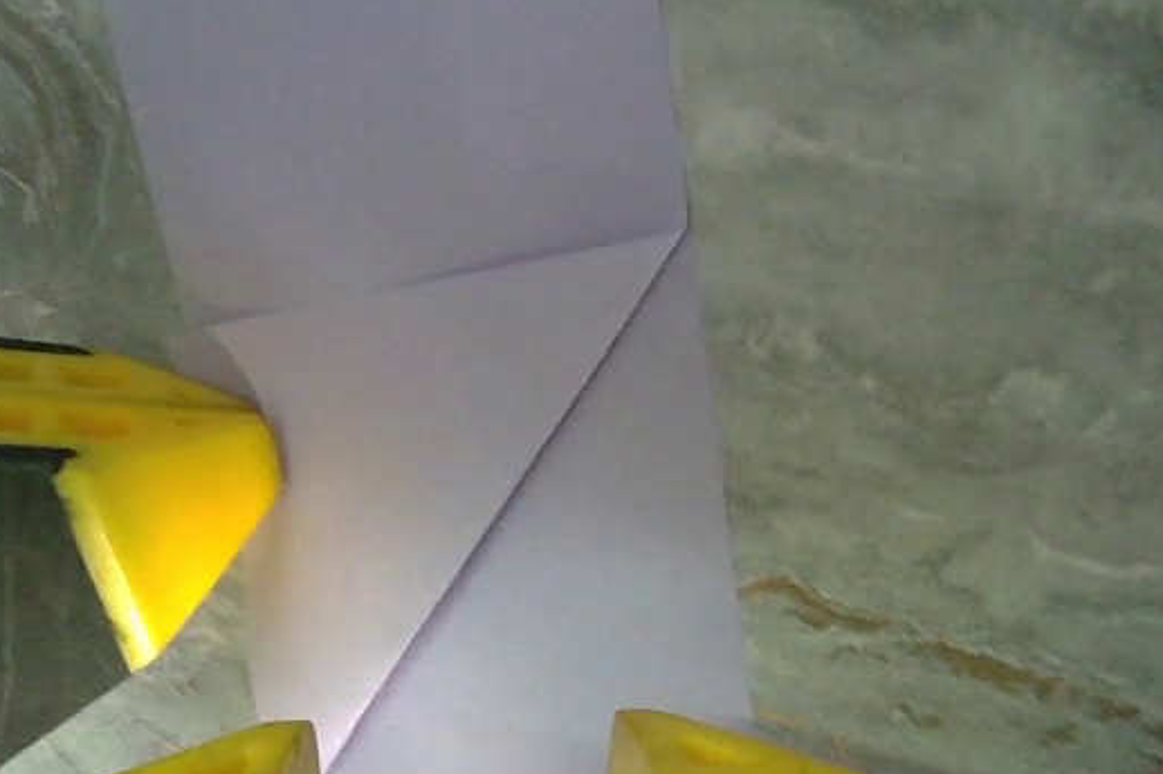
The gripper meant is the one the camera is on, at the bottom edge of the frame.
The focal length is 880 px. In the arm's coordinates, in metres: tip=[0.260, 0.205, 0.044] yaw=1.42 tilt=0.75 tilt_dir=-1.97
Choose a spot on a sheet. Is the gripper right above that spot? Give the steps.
Sheet: pixel (411, 113)
Spot straight below the gripper: (618, 648)
Gap right in the image ≈ -0.032 m
Gap up in the image ≈ 0.068 m
Image right, in the arm's axes = (cos(yaw), sin(yaw)) = (cos(1.42), sin(1.42)) = (0.150, 0.989)
Image up, in the arm's axes = (-sin(yaw), cos(yaw)) = (-0.989, 0.150)
Move = gap right × image right + gap up × image up = -0.032 × (0.150, 0.989) + 0.068 × (-0.989, 0.150) = (-0.072, -0.021) m
Target = tip + move = (0.260, 0.205) + (-0.072, -0.021) = (0.188, 0.184) m
Length of the move = √((-0.072)² + (-0.021)²) = 0.075 m
Lined up (within 0.02 m)? 0.075 ≥ 0.02, so no
